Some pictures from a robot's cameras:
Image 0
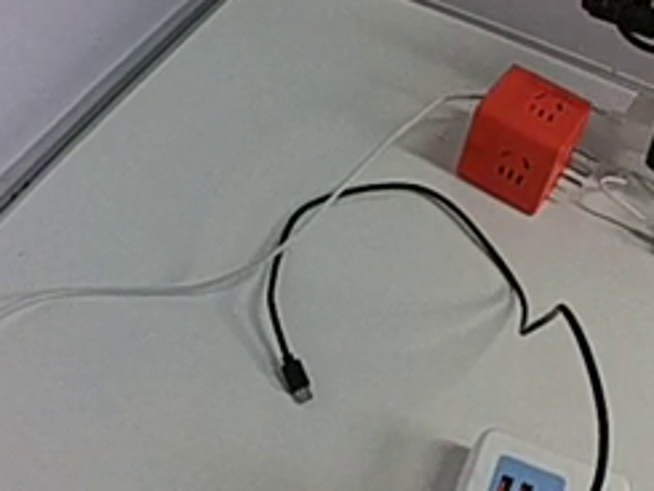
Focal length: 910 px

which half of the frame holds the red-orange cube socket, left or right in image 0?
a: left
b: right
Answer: b
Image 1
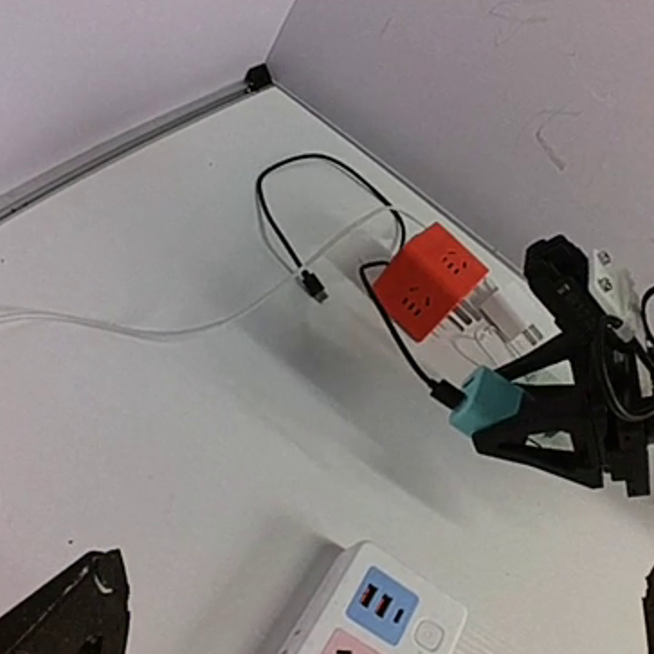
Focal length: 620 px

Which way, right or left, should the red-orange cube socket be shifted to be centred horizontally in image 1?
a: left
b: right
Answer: a
